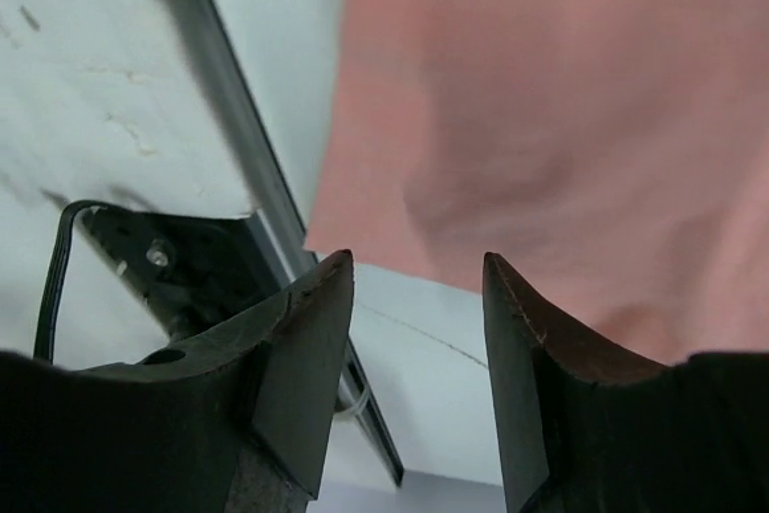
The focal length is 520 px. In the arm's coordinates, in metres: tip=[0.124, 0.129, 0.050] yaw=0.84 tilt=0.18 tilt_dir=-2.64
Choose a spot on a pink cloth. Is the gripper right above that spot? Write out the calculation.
Pink cloth: at (593, 77)
Spot straight below the gripper: (440, 166)
Gap right in the picture: about 0.042 m
Gap up in the picture: about 0.040 m
Picture right, in the arm's axes = (cos(yaw), sin(yaw)) = (cos(0.84), sin(0.84)) = (0.667, 0.745)
Picture up, in the arm's axes = (-sin(yaw), cos(yaw)) = (-0.745, 0.667)
Move = gap right * picture right + gap up * picture up = 0.042 * (0.667, 0.745) + 0.040 * (-0.745, 0.667) = (-0.002, 0.058) m
Target = tip + move = (0.124, 0.129) + (-0.002, 0.058) = (0.122, 0.187) m
Length of the move = sqrt((-0.002)^2 + 0.058^2) = 0.058 m
Lined up (within 0.02 m)? 0.058 >= 0.02, so no
